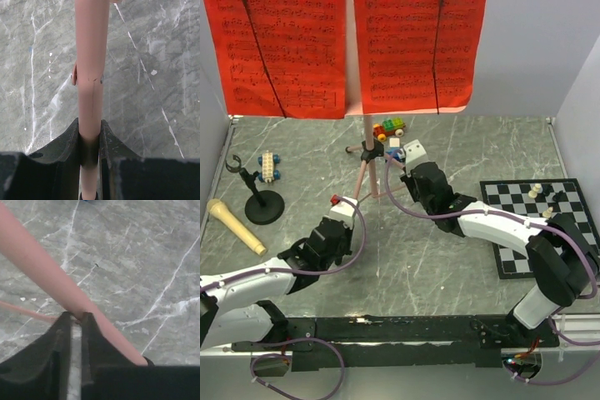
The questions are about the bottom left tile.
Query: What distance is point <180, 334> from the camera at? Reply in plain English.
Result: Point <180, 334> sits 314 mm from the camera.
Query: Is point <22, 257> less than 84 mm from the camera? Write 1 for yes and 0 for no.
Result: 0
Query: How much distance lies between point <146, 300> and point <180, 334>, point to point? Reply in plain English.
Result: The Euclidean distance from point <146, 300> to point <180, 334> measures 54 mm.
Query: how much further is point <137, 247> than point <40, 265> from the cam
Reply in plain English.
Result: The depth gap between point <40, 265> and the farther point <137, 247> is 196 mm.
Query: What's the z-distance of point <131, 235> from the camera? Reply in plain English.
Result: Point <131, 235> appears at a camera distance of 322 mm.
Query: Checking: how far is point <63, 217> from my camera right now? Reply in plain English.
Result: From the viewpoint of this photo, point <63, 217> is 301 mm away.
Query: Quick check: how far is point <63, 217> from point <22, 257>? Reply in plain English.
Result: The distance separating point <63, 217> and point <22, 257> is roughly 197 mm.
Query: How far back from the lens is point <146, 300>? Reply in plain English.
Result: Point <146, 300> lies at roughly 310 mm from the camera.
